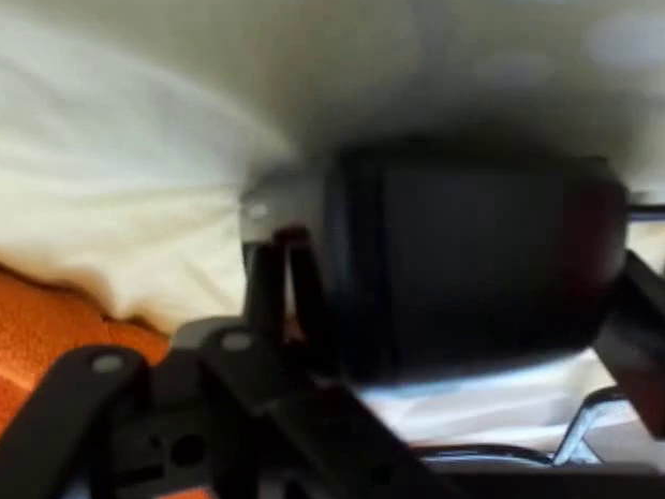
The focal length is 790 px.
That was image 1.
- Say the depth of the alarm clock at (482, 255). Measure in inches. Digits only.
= 5.2
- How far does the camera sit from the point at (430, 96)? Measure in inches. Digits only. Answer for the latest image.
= 5.3
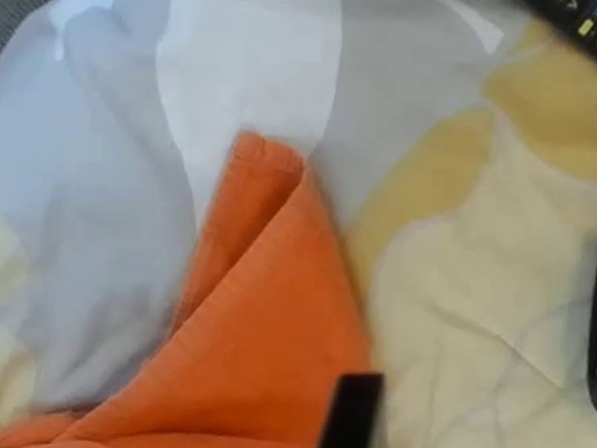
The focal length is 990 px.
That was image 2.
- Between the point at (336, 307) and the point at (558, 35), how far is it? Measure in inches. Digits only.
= 7.0
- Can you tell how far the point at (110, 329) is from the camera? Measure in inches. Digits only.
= 21.1
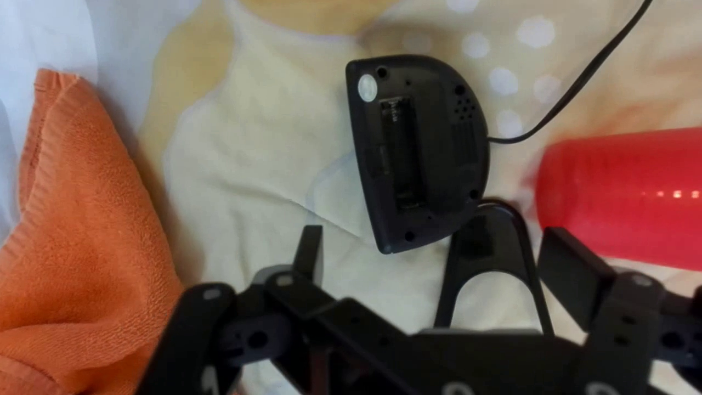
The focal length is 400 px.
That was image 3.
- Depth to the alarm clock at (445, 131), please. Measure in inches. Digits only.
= 8.1
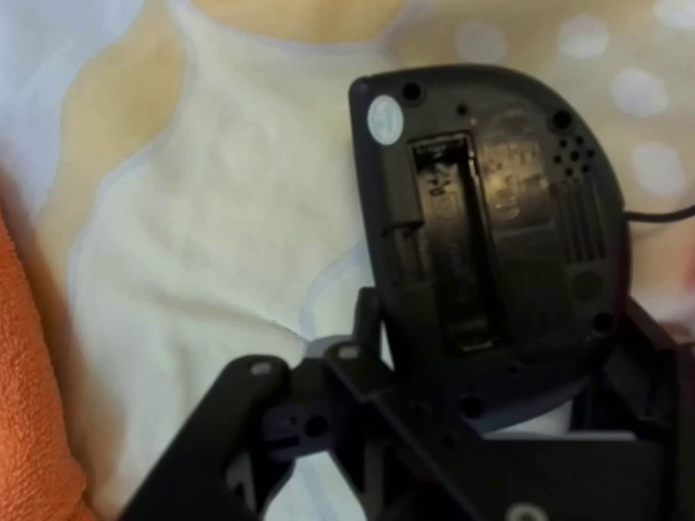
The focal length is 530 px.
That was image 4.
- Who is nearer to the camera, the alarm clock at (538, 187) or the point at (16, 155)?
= alarm clock at (538, 187)
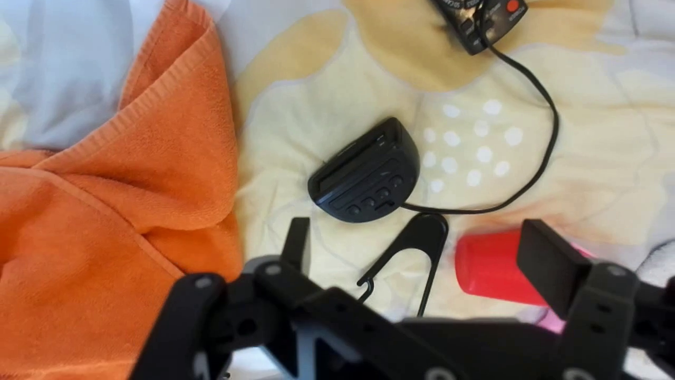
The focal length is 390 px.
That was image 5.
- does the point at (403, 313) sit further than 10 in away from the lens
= yep
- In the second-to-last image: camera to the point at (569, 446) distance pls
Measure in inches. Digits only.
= 3.6
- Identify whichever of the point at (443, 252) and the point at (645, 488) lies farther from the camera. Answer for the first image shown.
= point at (443, 252)
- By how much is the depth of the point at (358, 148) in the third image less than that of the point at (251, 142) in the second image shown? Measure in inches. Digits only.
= 12.2
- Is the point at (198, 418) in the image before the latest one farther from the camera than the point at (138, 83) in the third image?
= nope
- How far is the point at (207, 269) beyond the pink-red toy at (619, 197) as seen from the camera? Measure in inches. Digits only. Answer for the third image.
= 2.9
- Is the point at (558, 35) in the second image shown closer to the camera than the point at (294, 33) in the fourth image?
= nope
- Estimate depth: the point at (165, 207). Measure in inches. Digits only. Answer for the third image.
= 9.9
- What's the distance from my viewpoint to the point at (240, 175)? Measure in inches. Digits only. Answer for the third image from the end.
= 9.7
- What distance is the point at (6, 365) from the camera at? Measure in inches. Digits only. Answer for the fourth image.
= 7.2
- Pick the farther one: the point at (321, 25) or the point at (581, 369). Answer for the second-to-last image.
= point at (321, 25)
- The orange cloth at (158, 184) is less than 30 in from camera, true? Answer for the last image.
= yep
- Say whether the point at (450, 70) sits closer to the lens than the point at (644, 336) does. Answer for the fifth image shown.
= nope
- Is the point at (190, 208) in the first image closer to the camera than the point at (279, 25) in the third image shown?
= yep
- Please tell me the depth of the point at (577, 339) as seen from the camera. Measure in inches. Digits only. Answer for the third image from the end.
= 9.7
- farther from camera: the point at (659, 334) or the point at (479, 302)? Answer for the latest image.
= point at (479, 302)
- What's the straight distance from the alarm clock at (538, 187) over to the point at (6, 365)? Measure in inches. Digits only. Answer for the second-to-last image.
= 6.9
